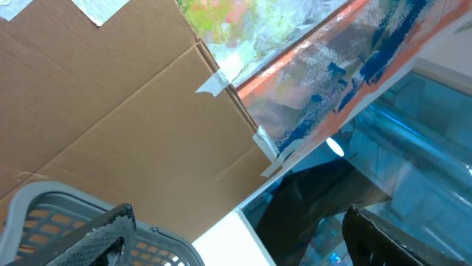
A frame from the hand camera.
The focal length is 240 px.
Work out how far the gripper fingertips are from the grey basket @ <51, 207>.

Straight-line range from the fingertips to the grey basket @ <51, 207>: 0.395 metres.

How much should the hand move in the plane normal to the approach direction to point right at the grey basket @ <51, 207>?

The alignment correction needed for the grey basket @ <51, 207> in the end effector's frame is 0.282 metres left and 0.188 metres down.

